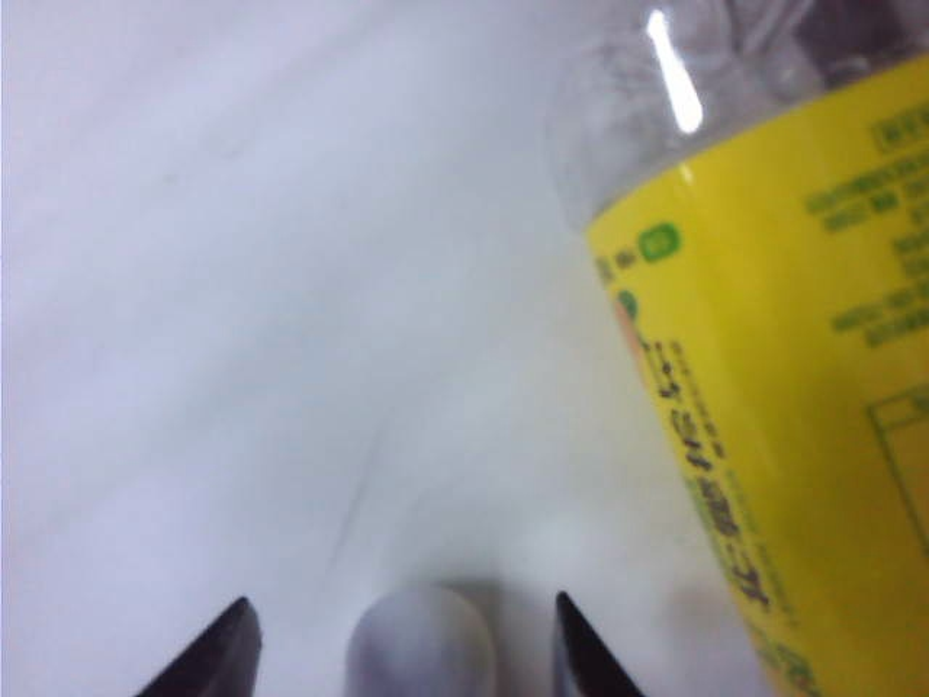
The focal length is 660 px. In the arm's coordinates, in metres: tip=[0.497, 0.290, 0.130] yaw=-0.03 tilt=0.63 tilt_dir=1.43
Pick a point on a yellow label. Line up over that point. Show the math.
Yellow label: at (791, 378)
Where the gripper would land: (415, 547)
Offset right in the picture ≈ 0.045 m
Offset up in the picture ≈ 0.033 m
Picture right, in the arm's axes = (cos(yaw), sin(yaw)) = (cos(-0.03), sin(-0.03)) = (1.000, -0.030)
Picture up, in the arm's axes = (-sin(yaw), cos(yaw)) = (0.030, 1.000)
Move = offset right × picture right + offset up × picture up = 0.045 × (1.000, -0.030) + 0.033 × (0.030, 1.000) = (0.046, 0.032) m
Goal = tip + move = (0.497, 0.290) + (0.046, 0.032) = (0.543, 0.322) m
Length of the move = √(0.046² + 0.032²) = 0.056 m
Already lined up (within 0.02 m)? 0.056 ≥ 0.02, so no
